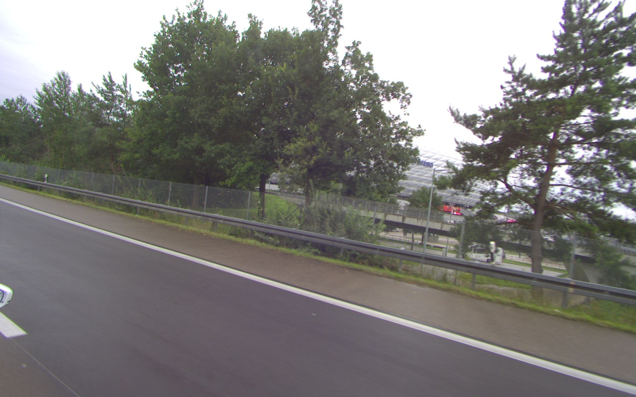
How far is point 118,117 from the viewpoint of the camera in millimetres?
27626

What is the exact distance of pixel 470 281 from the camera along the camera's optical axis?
31.1ft

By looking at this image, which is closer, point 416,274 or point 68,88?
point 416,274

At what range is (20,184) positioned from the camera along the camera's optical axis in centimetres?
2765

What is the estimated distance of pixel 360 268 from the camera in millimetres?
9507

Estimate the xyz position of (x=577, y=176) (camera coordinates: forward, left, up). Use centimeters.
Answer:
(1233, -974, 111)

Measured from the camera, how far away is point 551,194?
12.3 meters

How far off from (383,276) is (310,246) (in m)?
3.70

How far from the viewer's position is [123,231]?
34.7 feet

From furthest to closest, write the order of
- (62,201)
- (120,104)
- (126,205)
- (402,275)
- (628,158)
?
(120,104)
(62,201)
(126,205)
(628,158)
(402,275)

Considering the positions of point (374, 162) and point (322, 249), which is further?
point (374, 162)

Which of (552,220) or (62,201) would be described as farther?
(62,201)

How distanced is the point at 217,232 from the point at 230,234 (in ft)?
1.98

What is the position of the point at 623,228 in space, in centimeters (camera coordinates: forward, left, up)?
(1051, -977, -67)

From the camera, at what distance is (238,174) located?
16198 mm

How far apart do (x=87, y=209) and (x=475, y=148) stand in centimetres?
1839

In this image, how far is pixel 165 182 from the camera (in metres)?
25.9

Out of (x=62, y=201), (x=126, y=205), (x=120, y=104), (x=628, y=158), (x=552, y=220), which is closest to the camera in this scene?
(x=628, y=158)

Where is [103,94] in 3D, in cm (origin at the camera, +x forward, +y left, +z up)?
(2687, 1779, 895)

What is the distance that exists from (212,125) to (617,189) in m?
17.5

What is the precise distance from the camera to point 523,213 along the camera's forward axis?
1249 cm

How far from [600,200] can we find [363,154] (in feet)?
28.6

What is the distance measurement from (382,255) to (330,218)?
2623 millimetres
